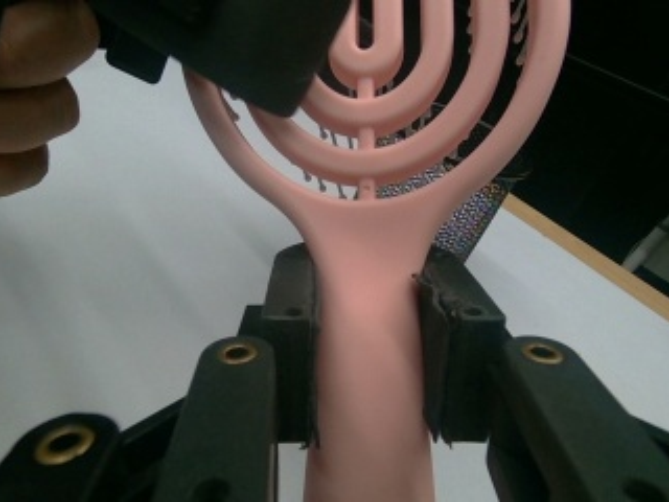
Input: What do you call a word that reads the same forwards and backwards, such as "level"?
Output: A word that reads the same in both directions is called a palindrome.
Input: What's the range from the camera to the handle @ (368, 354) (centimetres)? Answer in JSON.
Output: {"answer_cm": 8.7}
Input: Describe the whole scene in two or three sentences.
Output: A black gripper is holding a pink hairbrush with curved, open loops in its head above a white surface. A person's fingers show at the upper left next to a dark object. Behind the brush there is a dark mesh-like container, and the background beyond the table is mostly black.
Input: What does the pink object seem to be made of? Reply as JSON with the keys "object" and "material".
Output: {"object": "pink object", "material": "plastic"}
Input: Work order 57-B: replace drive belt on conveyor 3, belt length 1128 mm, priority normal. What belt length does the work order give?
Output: 1128 mm
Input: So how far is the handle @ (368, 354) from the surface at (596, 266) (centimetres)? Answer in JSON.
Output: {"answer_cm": 43.9}
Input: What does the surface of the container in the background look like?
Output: It is dark with a fine mesh-like pattern of small, light, speckled openings.
